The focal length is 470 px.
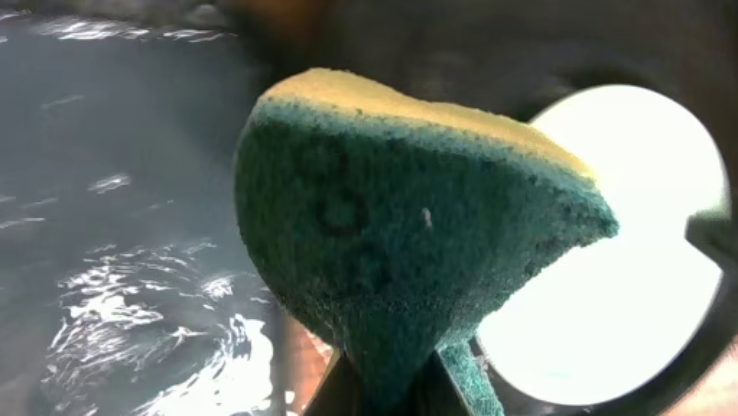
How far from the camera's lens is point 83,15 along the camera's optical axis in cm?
18.9

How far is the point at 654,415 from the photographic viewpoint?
1.095ft

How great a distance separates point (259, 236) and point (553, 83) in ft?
0.731

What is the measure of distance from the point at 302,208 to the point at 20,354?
197 mm

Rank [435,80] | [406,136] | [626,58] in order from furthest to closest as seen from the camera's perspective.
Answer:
[626,58] > [435,80] > [406,136]

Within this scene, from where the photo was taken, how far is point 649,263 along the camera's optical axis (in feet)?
0.971

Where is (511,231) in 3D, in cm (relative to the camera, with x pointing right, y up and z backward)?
(2.4, -0.4, -7.9)

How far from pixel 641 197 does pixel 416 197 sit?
10.51 inches

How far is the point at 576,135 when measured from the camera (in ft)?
0.857

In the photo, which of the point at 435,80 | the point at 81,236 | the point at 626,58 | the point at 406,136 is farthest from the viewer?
the point at 626,58

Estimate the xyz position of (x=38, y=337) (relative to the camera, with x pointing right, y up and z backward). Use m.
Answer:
(-0.140, -0.055, -0.204)

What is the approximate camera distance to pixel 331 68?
21.7 centimetres

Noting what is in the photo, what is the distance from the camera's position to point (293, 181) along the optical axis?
0.246 ft

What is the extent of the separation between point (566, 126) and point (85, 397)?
27.5cm

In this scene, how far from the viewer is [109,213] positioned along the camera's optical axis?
204 mm

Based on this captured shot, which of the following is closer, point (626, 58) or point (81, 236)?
point (81, 236)

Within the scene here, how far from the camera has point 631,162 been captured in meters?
0.276

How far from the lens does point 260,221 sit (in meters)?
0.081

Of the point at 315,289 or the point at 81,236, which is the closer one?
the point at 315,289

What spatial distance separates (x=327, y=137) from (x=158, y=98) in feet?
0.518

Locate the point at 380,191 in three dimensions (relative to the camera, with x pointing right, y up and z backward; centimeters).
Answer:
(0.2, 0.3, -7.2)

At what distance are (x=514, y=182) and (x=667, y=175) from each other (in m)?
0.268

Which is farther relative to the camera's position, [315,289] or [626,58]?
[626,58]
